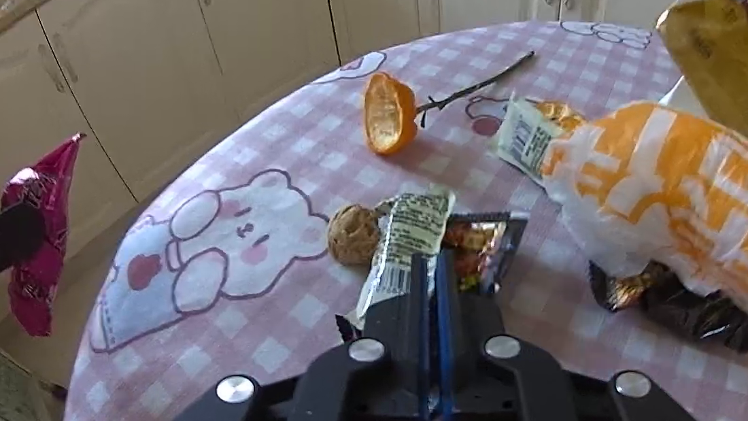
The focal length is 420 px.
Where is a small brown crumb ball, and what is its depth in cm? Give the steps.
Position in the image: (351, 232)
Opposite edges: (353, 204), (353, 264)
Apparent span = 264 − 204 = 60 px
Actual span ≈ 2.5 cm
Distance = focal length × actual span / apparent span = 420 × 2.5 / 60 = 17.5 cm
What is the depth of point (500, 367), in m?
0.073
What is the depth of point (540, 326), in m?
0.144
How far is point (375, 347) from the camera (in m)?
0.078
